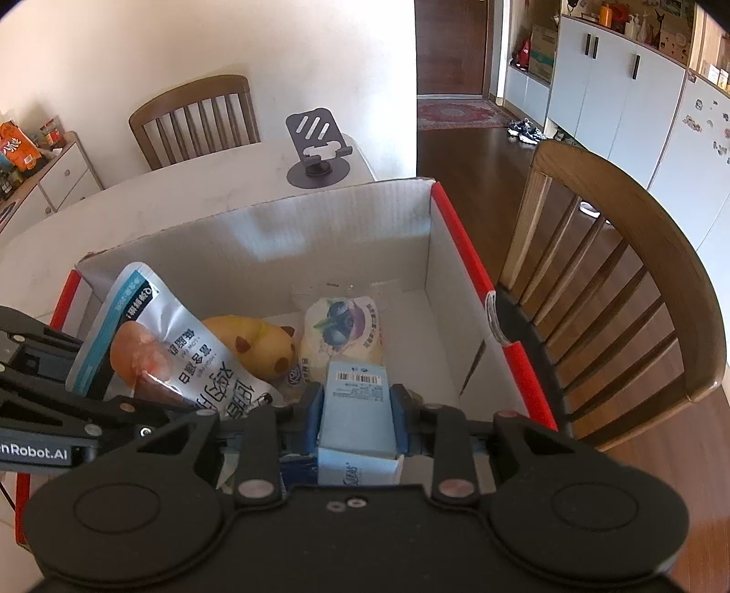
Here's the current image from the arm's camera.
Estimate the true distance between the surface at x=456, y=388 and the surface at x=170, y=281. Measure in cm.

22.3 centimeters

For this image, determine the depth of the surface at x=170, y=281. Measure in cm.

22.8 centimeters

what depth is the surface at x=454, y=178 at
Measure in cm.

167.9 centimeters

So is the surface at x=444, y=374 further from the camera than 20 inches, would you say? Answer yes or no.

No

